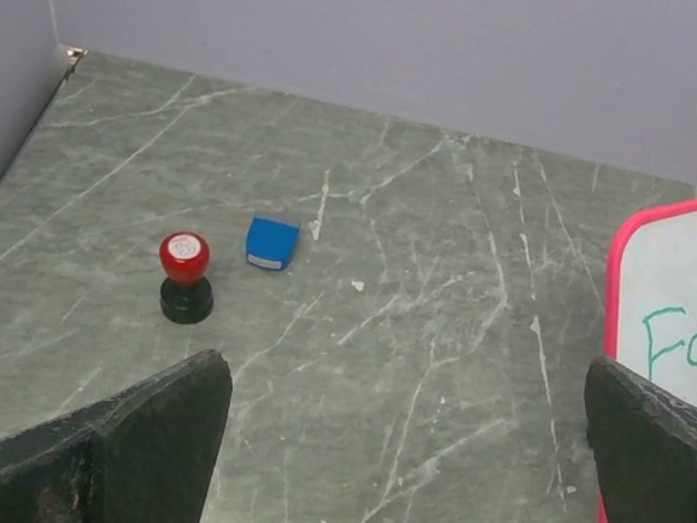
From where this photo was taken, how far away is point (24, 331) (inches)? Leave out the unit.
19.8

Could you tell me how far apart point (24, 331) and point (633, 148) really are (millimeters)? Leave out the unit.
693

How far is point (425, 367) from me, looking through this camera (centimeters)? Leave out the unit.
53.2

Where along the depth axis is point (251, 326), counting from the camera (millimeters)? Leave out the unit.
533

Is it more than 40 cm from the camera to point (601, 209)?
yes

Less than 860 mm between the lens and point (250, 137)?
yes

